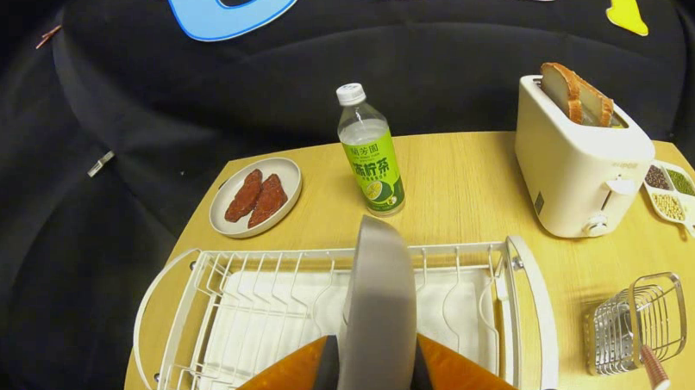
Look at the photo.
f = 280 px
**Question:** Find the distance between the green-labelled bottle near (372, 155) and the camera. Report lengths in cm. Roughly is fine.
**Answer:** 32 centimetres, roughly.

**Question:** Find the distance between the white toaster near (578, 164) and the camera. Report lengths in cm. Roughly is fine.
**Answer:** 20 centimetres, roughly.

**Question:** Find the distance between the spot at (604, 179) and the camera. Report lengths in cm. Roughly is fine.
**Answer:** 19 centimetres, roughly.

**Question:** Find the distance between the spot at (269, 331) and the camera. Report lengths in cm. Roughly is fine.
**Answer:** 29 centimetres, roughly.

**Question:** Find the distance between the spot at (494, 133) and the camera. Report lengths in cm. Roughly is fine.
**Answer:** 49 centimetres, roughly.

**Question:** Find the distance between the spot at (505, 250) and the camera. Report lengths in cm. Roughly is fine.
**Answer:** 23 centimetres, roughly.

